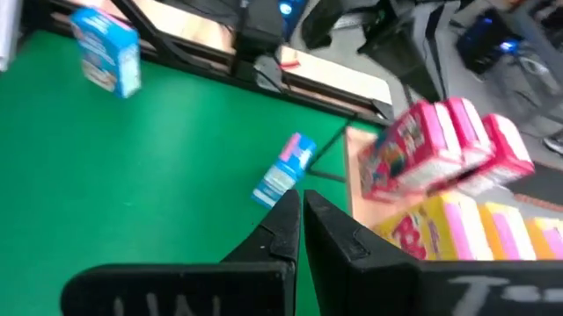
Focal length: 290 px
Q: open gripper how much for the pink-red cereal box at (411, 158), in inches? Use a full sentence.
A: From the image, the width of the pink-red cereal box at (411, 158) is estimated at 3.4 inches.
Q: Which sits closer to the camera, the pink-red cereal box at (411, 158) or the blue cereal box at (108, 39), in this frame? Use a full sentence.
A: Of the pink-red cereal box at (411, 158) and the blue cereal box at (108, 39), the camera is closer to the pink-red cereal box.
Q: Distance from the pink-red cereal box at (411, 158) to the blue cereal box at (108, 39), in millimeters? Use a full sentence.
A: The direct distance between the blue cereal box at (108, 39) and the pink-red cereal box at (411, 158) works out to 415 millimeters.
